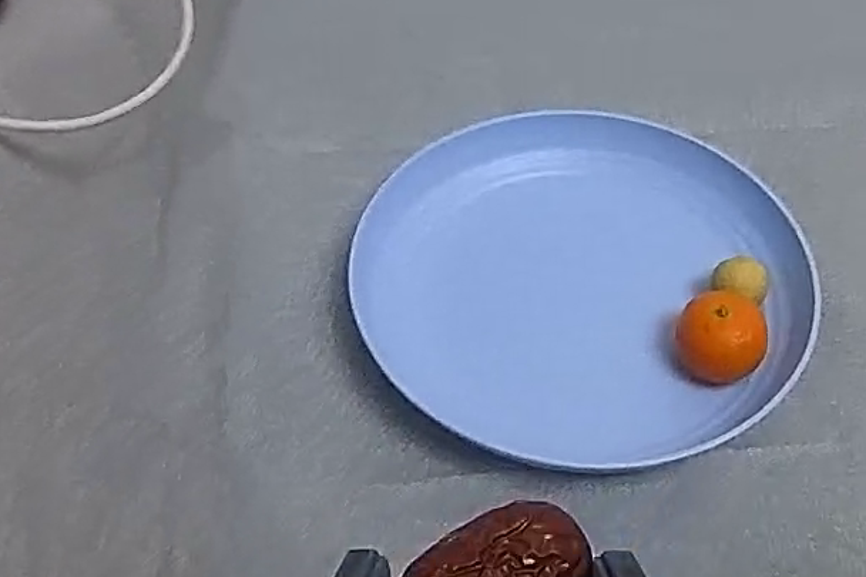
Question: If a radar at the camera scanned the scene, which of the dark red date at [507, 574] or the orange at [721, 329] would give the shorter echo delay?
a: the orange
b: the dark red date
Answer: b

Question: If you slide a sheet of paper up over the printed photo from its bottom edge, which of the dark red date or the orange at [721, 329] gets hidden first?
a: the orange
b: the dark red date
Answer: b

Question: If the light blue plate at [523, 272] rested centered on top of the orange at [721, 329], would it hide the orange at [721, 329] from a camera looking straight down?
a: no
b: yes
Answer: b

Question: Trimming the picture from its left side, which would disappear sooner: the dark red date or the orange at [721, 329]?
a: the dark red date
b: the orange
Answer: a

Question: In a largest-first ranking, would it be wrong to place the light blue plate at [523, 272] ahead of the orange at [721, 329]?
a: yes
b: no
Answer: b

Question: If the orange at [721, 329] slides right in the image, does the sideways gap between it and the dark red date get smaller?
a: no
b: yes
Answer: a

